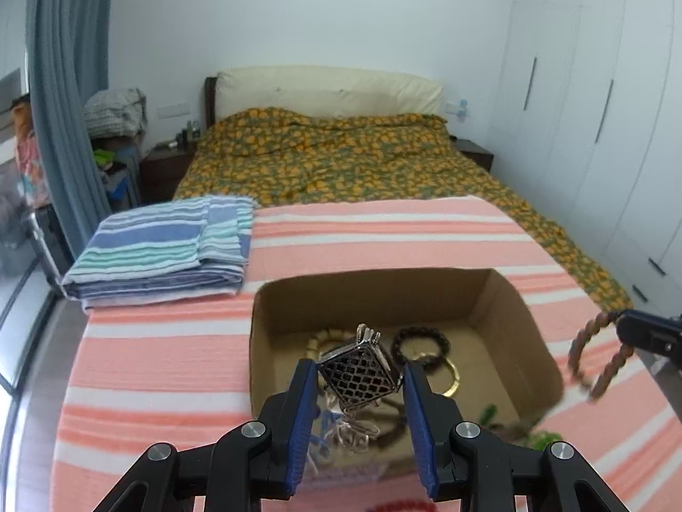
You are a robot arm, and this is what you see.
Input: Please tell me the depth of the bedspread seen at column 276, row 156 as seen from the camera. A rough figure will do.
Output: The range from the camera to the bedspread seen at column 276, row 156 is 172 cm.
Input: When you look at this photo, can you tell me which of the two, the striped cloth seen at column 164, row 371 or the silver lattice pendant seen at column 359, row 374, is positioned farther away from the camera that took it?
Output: Of the striped cloth seen at column 164, row 371 and the silver lattice pendant seen at column 359, row 374, the more distant from the viewpoint is the striped cloth.
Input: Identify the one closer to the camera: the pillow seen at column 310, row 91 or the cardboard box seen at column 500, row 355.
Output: Comparing the pillow seen at column 310, row 91 and the cardboard box seen at column 500, row 355, the smaller distance from the camera belongs to the cardboard box.
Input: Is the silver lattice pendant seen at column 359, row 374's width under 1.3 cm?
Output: no
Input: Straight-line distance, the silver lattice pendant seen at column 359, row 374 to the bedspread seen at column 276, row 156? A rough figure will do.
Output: The silver lattice pendant seen at column 359, row 374 and the bedspread seen at column 276, row 156 sit about 185 cm from each other.
